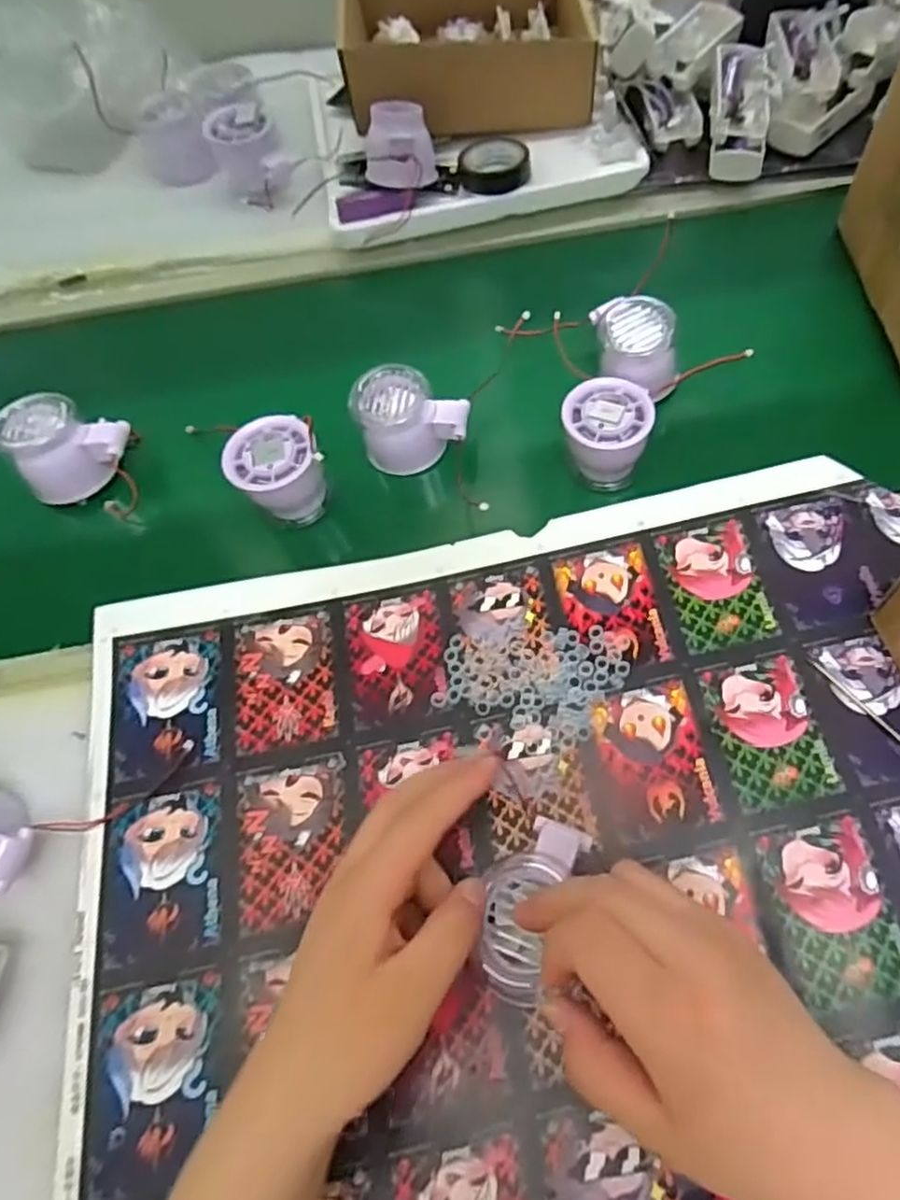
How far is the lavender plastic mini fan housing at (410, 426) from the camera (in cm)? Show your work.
Opposite edges: (349, 409), (470, 409)
Physical size ~ 8.5 cm
Apparent size = 470 - 349 = 121 px
Focal length ~ 710 px
Distance = focal length * physical size / apparent size = 710 * 8.5 / 121 = 49.9 cm
